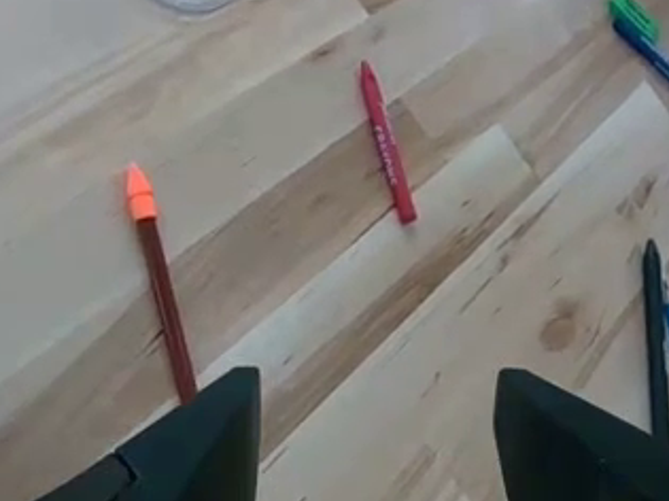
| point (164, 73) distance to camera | 0.311 meters |
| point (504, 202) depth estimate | 0.383 meters |
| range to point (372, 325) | 0.322 meters |
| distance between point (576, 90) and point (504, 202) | 0.111 meters |
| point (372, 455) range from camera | 0.302 meters |
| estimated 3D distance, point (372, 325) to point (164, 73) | 0.148 meters |
